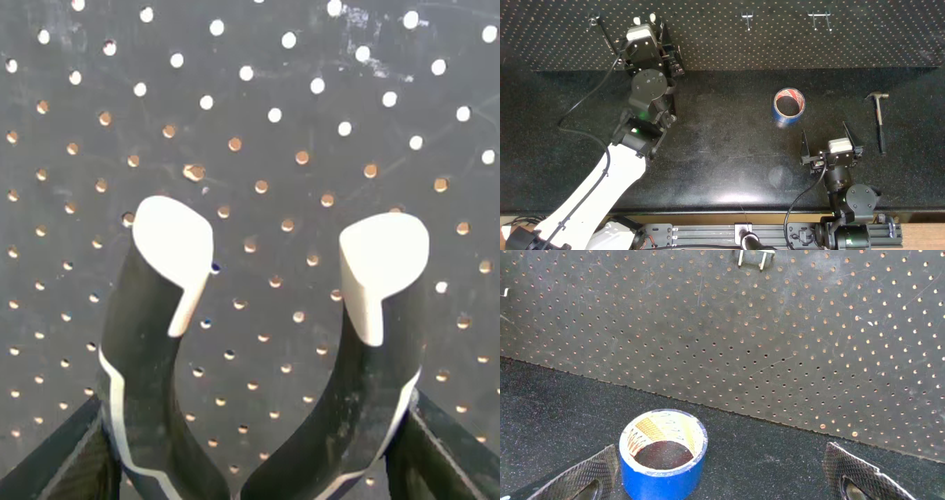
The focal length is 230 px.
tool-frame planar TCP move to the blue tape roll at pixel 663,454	73 millimetres to the left; 141 millimetres down
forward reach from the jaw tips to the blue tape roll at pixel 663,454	125 millimetres
